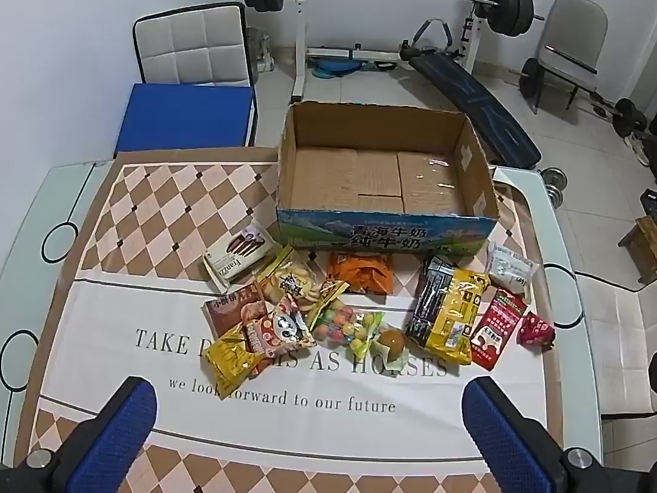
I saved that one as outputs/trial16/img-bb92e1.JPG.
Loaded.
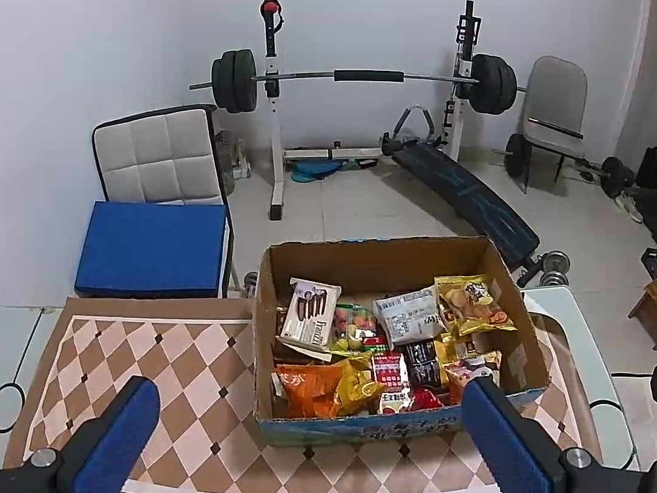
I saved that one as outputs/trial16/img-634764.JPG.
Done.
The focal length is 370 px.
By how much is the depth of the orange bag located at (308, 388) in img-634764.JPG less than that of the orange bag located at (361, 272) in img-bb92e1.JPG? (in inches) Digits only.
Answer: 6.3
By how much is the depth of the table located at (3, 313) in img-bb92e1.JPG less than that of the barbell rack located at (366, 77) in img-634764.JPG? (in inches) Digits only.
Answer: 41.4
